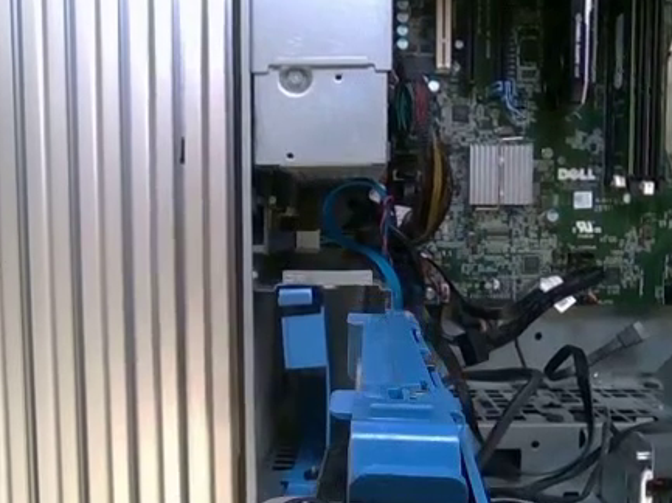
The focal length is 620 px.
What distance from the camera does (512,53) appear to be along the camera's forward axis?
427 mm

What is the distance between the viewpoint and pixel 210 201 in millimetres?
461

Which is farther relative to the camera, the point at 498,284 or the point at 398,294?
the point at 498,284

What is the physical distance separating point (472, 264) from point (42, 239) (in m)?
0.318

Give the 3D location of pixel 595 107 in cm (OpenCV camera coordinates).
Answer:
(17.9, -9.9, 42.5)

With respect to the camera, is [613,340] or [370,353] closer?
[370,353]

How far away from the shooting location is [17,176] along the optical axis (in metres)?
0.462

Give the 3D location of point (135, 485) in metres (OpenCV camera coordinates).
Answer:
(-0.155, 0.181, 0.466)

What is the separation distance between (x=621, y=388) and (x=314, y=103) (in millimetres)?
311

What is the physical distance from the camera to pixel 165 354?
0.463 metres

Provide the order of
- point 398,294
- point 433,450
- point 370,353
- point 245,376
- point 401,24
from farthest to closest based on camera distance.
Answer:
point 401,24
point 398,294
point 245,376
point 370,353
point 433,450

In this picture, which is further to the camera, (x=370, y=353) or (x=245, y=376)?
(x=245, y=376)

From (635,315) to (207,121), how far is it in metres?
0.344

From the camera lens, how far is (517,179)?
42.2cm

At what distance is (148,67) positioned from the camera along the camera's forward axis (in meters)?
0.458

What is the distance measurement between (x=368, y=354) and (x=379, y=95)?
15.1cm

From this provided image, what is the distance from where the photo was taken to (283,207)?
1.098 feet

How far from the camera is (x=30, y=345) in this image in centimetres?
46.6

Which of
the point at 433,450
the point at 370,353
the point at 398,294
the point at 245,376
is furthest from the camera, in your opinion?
the point at 398,294

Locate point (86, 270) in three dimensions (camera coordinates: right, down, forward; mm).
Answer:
(-188, 15, 462)

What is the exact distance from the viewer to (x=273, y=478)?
1.101 ft

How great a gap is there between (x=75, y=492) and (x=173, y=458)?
0.081 metres

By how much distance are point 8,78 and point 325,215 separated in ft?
0.896
